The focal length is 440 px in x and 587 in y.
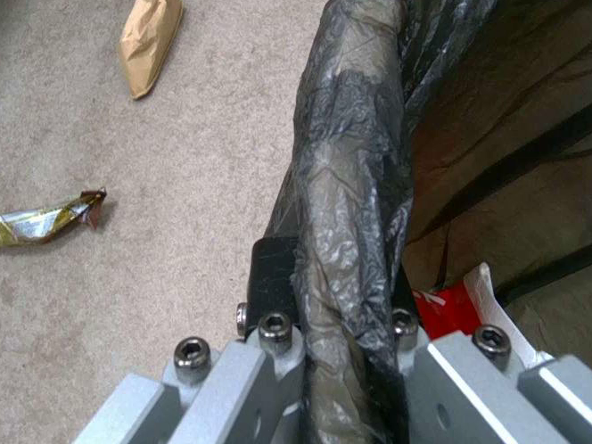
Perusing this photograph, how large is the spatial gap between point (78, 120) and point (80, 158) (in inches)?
2.77

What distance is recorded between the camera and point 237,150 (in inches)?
25.90

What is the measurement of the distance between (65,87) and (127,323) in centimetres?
40.9

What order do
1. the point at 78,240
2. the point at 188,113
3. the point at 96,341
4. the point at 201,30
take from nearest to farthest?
the point at 96,341
the point at 78,240
the point at 188,113
the point at 201,30

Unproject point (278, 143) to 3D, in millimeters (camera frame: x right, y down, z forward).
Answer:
(-26, -89, 656)

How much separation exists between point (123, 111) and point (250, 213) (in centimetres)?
29.1

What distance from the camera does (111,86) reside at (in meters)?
0.751

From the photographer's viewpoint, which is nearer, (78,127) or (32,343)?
(32,343)

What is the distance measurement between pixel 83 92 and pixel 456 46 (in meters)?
0.735

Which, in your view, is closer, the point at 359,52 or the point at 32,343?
the point at 359,52

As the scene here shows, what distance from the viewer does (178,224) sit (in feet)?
1.982

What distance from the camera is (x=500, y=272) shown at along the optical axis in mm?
278

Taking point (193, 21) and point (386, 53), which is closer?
point (386, 53)

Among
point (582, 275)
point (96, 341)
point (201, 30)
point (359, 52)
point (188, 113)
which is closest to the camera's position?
point (359, 52)

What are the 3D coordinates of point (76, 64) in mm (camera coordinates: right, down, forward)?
(-412, -221, 790)

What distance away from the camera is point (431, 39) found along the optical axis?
17.4 cm

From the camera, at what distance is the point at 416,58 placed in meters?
0.171

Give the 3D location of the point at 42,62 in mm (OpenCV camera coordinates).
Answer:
(-486, -229, 803)

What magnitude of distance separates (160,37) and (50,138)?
22.2 cm

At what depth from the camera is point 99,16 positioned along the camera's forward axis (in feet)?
2.815

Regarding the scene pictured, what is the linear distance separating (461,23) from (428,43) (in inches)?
0.68

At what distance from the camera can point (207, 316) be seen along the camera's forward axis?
537 millimetres

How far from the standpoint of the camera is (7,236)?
582 millimetres
